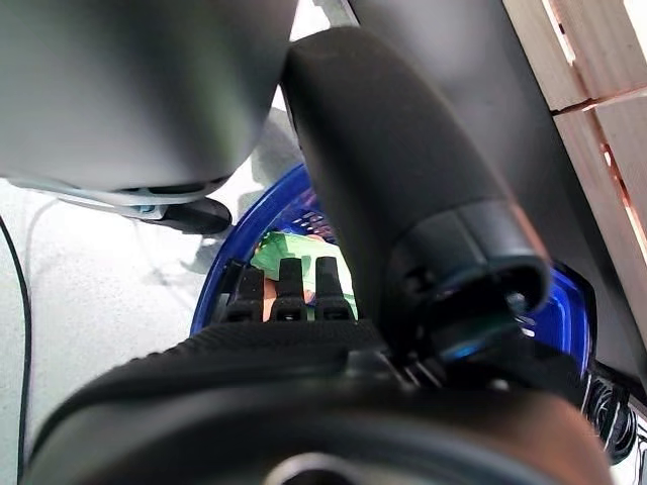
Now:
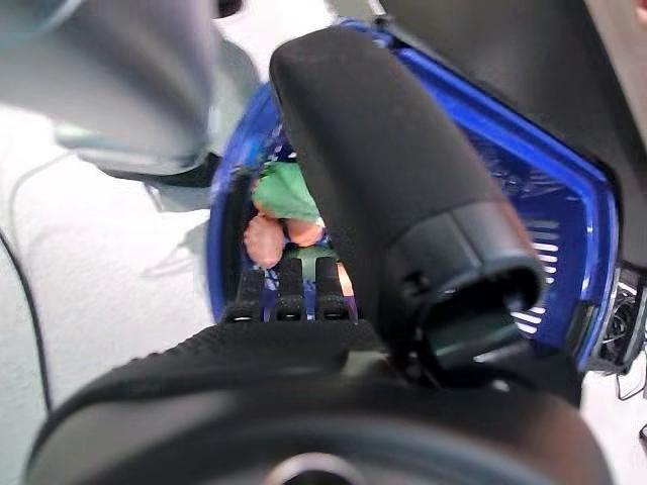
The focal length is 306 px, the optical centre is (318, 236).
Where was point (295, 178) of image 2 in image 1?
[287, 245]
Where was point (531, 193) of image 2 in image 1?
hidden
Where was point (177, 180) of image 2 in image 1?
[183, 227]
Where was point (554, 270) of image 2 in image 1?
hidden
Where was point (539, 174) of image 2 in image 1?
hidden
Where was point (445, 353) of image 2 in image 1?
on the gripper
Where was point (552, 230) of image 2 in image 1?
[529, 325]
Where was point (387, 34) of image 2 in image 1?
hidden
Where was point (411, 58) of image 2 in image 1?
hidden
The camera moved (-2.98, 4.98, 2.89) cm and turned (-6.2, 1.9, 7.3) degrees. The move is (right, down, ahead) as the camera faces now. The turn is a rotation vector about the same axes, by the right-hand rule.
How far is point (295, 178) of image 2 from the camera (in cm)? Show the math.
In image 1: (287, 245)
Lens distortion: small
With the camera's turn undone = (287, 245) rotated by (6.2, -1.9, -7.3) degrees = (276, 216)
Parallax in y = 216 - 178 = 38 px
Pixels from centre = 216 - 236 = -20 px
Depth = (focal length * move down - pixels from centre * move ahead) / parallax = (306 * 4.98 - (-20) * 2.89) / 38 = (1523.88 - (-57.8)) / 38 = 1581.68 / 38 = 41.6 cm
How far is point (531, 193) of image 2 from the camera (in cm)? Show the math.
In image 1: hidden, so can't triangulate
Depth ~ 41.5 cm
